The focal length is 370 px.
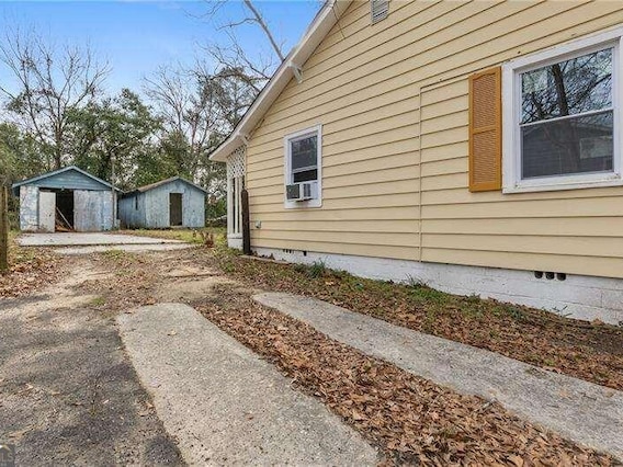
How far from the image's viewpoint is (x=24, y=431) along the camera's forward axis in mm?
1786

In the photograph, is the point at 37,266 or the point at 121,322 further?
the point at 37,266

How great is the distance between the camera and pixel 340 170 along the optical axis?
6.16 metres

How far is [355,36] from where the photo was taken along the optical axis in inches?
232

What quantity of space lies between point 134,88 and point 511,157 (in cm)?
2778

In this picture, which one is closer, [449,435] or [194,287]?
[449,435]

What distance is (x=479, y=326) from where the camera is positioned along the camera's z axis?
354 centimetres

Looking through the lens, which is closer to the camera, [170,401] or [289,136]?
[170,401]

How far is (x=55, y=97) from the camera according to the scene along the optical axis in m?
24.4

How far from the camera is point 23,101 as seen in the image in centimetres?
2377

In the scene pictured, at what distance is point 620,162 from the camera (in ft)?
11.1

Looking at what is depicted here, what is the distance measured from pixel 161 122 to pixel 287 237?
2343 cm

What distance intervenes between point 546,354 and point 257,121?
6.88 meters

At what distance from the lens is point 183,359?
2.65m

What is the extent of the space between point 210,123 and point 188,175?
4.23 m

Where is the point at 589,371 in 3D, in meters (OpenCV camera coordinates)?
(1.90, 0.94, 2.62)

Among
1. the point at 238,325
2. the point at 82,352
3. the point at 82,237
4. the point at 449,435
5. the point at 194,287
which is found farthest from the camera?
the point at 82,237

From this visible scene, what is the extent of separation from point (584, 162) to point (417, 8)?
2.95m

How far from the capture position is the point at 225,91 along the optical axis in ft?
66.2

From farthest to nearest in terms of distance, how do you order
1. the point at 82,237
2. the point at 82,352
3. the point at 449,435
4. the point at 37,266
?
the point at 82,237
the point at 37,266
the point at 82,352
the point at 449,435

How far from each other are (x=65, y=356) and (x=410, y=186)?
14.0 ft

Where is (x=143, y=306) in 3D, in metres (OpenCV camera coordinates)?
(-1.83, 0.79, 3.96)

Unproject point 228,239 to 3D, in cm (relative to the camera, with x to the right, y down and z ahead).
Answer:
(-215, 16, 952)
